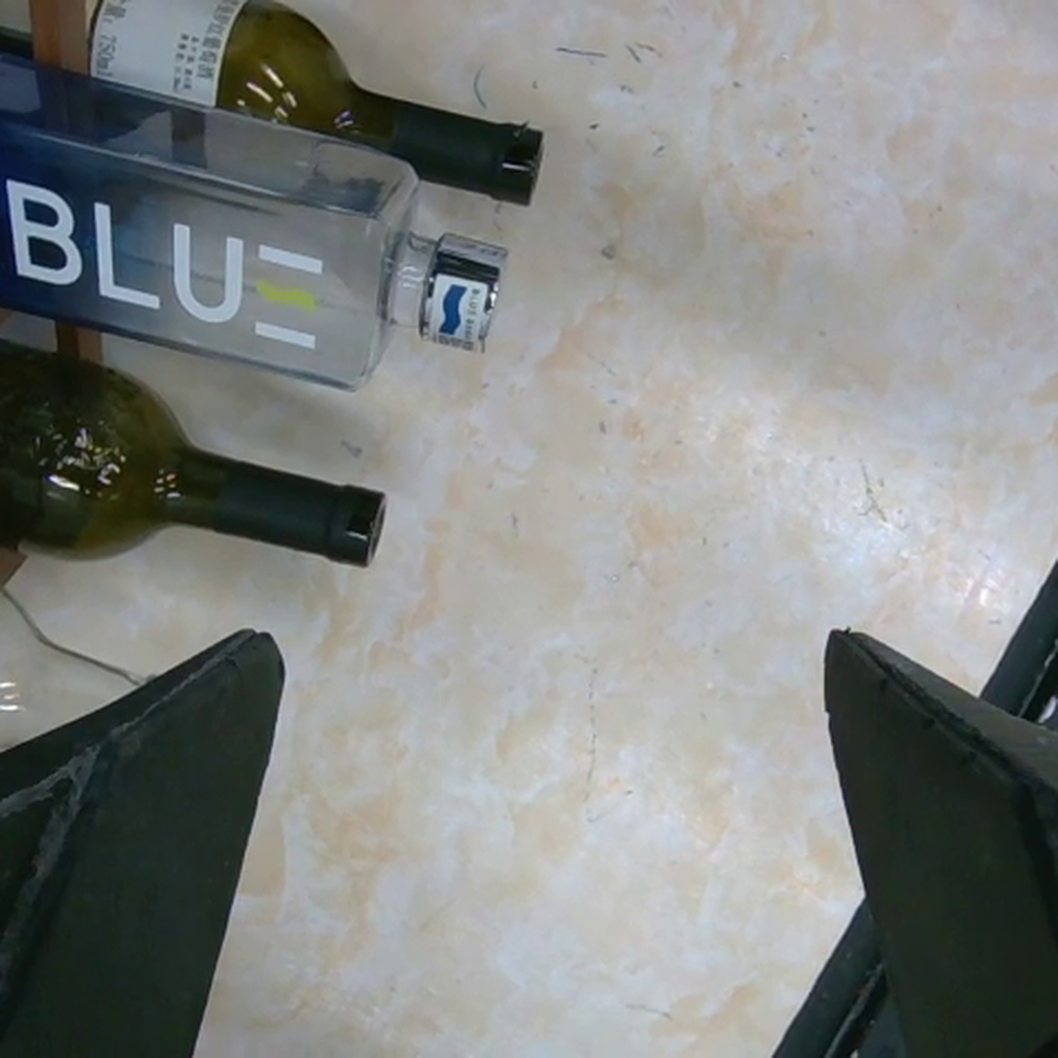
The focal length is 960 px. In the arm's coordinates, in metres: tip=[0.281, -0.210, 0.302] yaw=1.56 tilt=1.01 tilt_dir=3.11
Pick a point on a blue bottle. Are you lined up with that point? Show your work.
Blue bottle: at (148, 232)
Spot straight below the gripper: (527, 657)
Offset right in the image ≈ -0.111 m
Offset up in the image ≈ 0.120 m
Image right, in the arm's axes = (cos(yaw), sin(yaw)) = (cos(1.56), sin(1.56)) = (0.011, 1.000)
Image up, in the arm's axes = (-sin(yaw), cos(yaw)) = (-1.000, 0.011)
Move = offset right * image right + offset up * image up = -0.111 * (0.011, 1.000) + 0.120 * (-1.000, 0.011) = (-0.121, -0.110) m
Goal = tip + move = (0.281, -0.210) + (-0.121, -0.110) = (0.160, -0.320) m
Length of the move = sqrt((-0.121)^2 + (-0.110)^2) = 0.164 m
Lined up (within 0.02 m)? 0.164 >= 0.02, so no
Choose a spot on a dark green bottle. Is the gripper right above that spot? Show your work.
Dark green bottle: at (126, 474)
Spot straight below the gripper: (527, 657)
Offset right in the image ≈ -0.144 m
Offset up in the image ≈ 0.063 m
Image right, in the arm's axes = (cos(yaw), sin(yaw)) = (cos(1.56), sin(1.56)) = (0.011, 1.000)
Image up, in the arm's axes = (-sin(yaw), cos(yaw)) = (-1.000, 0.011)
Move = offset right * image right + offset up * image up = -0.144 * (0.011, 1.000) + 0.063 * (-1.000, 0.011) = (-0.065, -0.143) m
Goal = tip + move = (0.281, -0.210) + (-0.065, -0.143) = (0.216, -0.353) m
Length of the move = sqrt((-0.065)^2 + (-0.143)^2) = 0.157 m
Lined up (within 0.02 m)? 0.157 >= 0.02, so no
